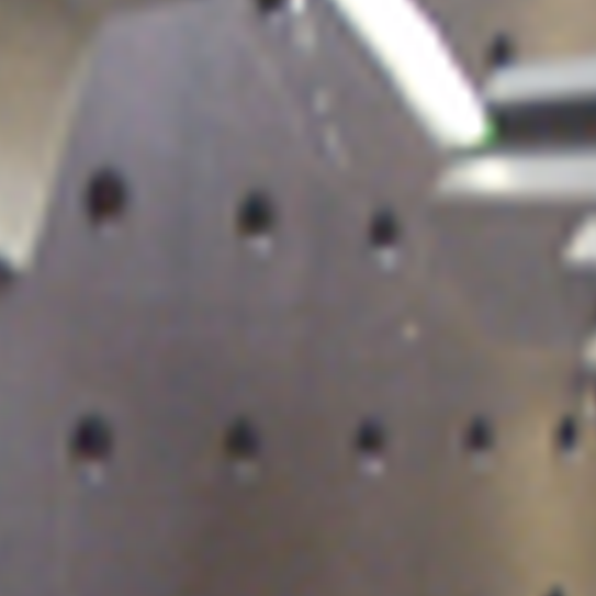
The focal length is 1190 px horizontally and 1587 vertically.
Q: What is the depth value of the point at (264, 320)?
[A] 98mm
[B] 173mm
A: B
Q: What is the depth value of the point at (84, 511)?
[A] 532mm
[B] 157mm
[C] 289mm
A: B
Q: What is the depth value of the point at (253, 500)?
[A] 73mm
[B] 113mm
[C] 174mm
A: C
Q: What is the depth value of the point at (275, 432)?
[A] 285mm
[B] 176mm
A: B
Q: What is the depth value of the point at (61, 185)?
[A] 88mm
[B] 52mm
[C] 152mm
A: C
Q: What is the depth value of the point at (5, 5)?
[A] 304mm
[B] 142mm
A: B
